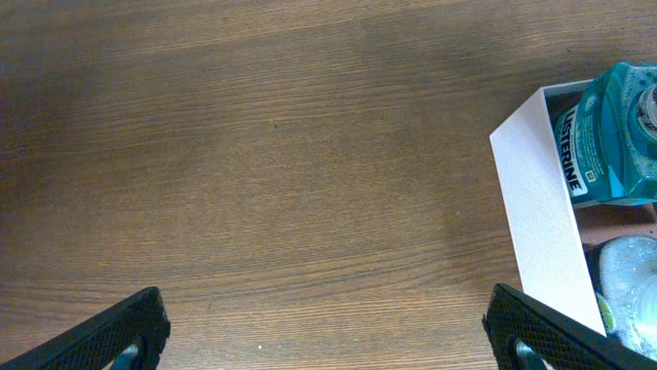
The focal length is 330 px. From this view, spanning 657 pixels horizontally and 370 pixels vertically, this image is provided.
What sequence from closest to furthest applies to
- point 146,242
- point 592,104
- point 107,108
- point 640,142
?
point 640,142
point 592,104
point 146,242
point 107,108

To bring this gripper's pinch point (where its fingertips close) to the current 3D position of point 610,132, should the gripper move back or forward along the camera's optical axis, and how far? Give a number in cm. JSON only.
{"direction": "forward", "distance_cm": 7.9}

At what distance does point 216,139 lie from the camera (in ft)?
1.117

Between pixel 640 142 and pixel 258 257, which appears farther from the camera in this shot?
pixel 258 257

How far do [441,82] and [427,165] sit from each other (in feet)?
0.282

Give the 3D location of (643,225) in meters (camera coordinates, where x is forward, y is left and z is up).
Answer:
(0.277, -0.264, -0.033)

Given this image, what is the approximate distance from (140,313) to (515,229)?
28.3cm

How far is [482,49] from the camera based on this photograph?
1.077 feet

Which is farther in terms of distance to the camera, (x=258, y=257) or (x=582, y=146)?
(x=258, y=257)

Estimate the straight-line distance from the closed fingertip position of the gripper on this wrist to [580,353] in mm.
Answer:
59

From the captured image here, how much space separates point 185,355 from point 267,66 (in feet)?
0.957

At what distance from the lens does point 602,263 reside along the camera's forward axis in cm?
18.9

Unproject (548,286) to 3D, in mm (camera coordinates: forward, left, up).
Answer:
(231, -153, -70)

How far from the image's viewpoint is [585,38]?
0.319 meters

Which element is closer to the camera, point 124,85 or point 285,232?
point 285,232

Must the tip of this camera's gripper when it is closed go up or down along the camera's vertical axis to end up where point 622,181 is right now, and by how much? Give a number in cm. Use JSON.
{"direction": "up", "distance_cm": 3.6}

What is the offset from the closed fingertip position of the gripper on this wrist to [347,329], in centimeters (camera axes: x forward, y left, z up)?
(19.4, -1.7, -9.1)

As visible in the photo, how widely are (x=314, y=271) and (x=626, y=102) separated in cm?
24.5

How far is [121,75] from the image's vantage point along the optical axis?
371 millimetres

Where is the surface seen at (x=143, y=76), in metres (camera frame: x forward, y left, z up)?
(0.367, 0.207, 0.121)

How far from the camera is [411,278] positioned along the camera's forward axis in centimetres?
29.2

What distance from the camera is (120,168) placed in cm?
34.7

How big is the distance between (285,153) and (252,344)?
17.8cm

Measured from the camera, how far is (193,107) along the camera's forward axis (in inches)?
13.83

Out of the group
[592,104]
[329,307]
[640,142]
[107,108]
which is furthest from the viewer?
[107,108]

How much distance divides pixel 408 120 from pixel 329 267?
0.158 m

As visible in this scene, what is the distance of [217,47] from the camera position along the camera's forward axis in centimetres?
36.3
